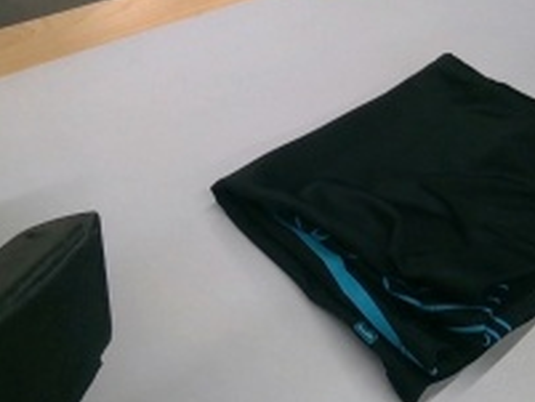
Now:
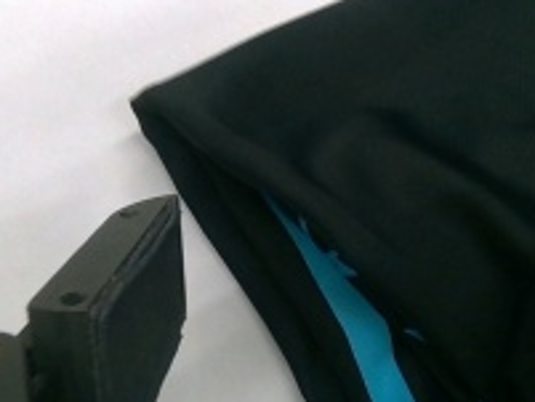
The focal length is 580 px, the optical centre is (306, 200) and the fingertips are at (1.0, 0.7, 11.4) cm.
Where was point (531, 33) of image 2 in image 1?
[394, 139]
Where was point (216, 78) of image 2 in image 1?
[254, 170]
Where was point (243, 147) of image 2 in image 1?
[269, 195]
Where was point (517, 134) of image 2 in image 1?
[390, 180]
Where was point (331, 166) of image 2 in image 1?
[308, 195]
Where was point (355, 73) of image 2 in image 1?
[315, 162]
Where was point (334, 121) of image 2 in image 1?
[307, 181]
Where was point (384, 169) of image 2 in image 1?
[331, 195]
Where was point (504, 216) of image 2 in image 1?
[382, 205]
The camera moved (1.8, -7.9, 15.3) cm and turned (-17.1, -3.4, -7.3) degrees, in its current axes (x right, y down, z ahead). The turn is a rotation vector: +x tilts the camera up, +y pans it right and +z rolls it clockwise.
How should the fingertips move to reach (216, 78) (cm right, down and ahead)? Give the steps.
Match in image 1: (254, 170)
Lens distortion: small
With the camera's turn undone = (254, 170) rotated by (17.1, 3.4, 7.3) degrees = (303, -16)
Shift in y = -16 − 78 = -94 px
Pixels from centre = -16 − 200 = -216 px
Depth = (focal length × move down − pixels from centre × move ahead) ÷ shift = (580 × (-7.9) − (-216) × 15.3) ÷ (-94) = (-4582 − (-3304.8)) ÷ (-94) = -1277.2 ÷ (-94) = 13.6 cm
Right of the camera = (x − centre x) × depth ÷ focal length = (216 − 306) × 13.6 ÷ 580 = -2.1 cm
Down from the camera = (y − centre y) × depth ÷ focal length = (78 − 200) × 13.6 ÷ 580 = -2.9 cm
From the fingertips = (right, down, depth) − fingertips = (-2.1, -2.9, 13.6) − (1.0, 0.7, 11.4) = (-3.1, -3.6, 2.2) cm
Between the fingers? no
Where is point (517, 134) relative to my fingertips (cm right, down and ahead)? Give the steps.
Match in image 1: (390, 180)
Lens distortion: small
With the camera's turn undone = (390, 180) rotated by (17.1, 3.4, 7.3) degrees = (445, 13)
Shift in y = 13 − 134 = -121 px
Pixels from centre = 13 − 200 = -187 px
Depth = (focal length × move down − pixels from centre × move ahead) ÷ shift = (580 × (-7.9) − (-187) × 15.3) ÷ (-121) = (-4582 − (-2861.1)) ÷ (-121) = -1720.9 ÷ (-121) = 14.2 cm
Right of the camera = (x − centre x) × depth ÷ focal length = (517 − 306) × 14.2 ÷ 580 = 5.2 cm
Down from the camera = (y − centre y) × depth ÷ focal length = (134 − 200) × 14.2 ÷ 580 = -1.6 cm
From the fingertips = (right, down, depth) − fingertips = (5.2, -1.6, 14.2) − (1.0, 0.7, 11.4) = (4.2, -2.3, 2.8) cm
Between the fingers? no
